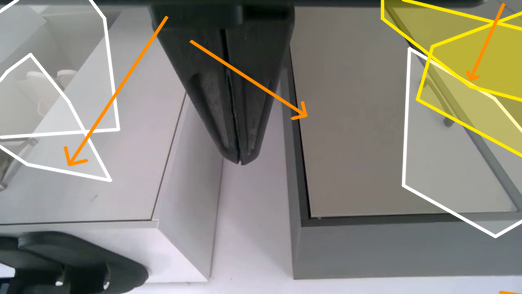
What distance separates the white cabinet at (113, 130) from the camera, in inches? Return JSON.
{"result_in": 14.2}
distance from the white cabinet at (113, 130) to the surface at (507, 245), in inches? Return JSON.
{"result_in": 19.8}
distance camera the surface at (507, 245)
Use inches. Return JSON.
{"result_in": 11.9}
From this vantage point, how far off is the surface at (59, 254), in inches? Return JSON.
{"result_in": 11.3}
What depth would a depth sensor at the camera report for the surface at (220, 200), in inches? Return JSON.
{"result_in": 21.1}
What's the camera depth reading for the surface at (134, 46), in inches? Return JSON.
{"result_in": 20.2}
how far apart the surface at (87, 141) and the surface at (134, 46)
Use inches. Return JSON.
{"result_in": 9.7}
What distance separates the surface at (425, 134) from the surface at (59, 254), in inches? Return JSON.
{"result_in": 17.3}
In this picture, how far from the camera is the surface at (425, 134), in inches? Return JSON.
{"result_in": 12.6}
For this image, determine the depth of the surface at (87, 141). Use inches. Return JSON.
{"result_in": 13.8}
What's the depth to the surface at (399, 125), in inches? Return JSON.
{"result_in": 13.0}
